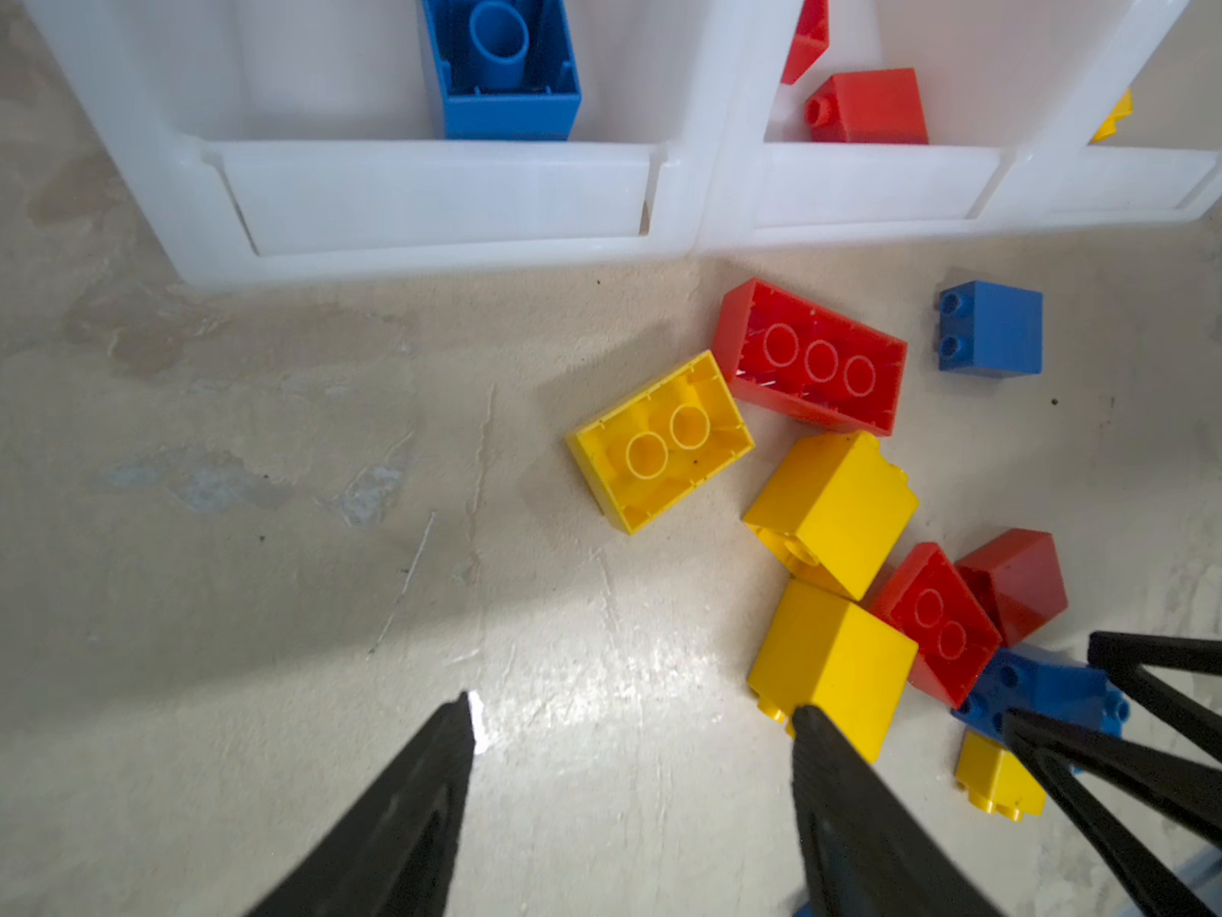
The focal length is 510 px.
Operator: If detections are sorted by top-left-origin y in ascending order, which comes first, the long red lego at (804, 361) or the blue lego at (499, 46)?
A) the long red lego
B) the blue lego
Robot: B
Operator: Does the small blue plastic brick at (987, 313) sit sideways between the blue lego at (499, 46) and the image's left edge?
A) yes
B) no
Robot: B
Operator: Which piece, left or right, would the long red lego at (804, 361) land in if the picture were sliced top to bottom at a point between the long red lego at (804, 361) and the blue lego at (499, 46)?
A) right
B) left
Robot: A
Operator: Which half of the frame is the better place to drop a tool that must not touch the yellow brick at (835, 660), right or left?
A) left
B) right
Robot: A
